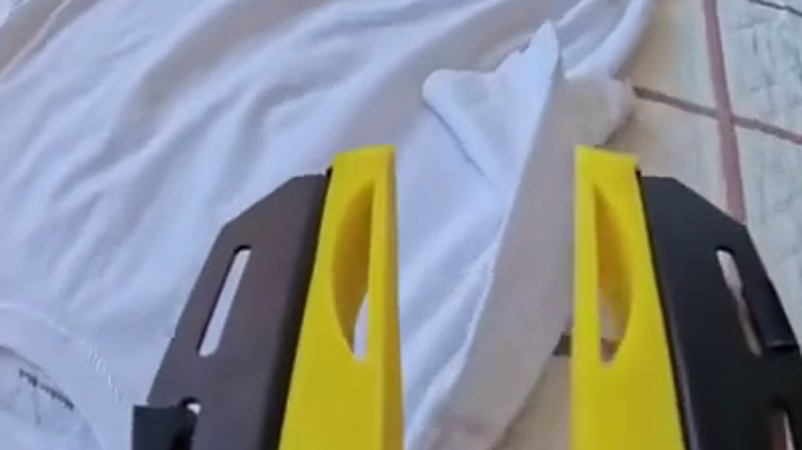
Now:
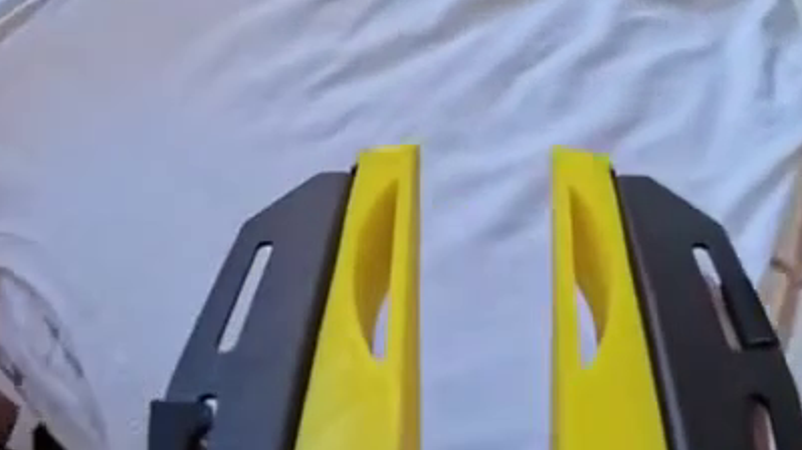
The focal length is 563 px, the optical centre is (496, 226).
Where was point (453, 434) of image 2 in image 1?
[442, 351]
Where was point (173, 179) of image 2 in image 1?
[99, 222]
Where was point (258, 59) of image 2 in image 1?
[149, 95]
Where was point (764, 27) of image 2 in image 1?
out of view
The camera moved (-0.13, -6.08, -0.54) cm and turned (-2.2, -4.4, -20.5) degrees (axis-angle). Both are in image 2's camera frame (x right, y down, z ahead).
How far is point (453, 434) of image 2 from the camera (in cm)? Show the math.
Same point in image 1: (442, 351)
Lens distortion: too large to triangulate
Estimated depth ≈ 25.6 cm
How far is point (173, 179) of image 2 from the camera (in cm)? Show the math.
Same point in image 1: (99, 222)
Lens distortion: too large to triangulate
Estimated depth ≈ 29.5 cm
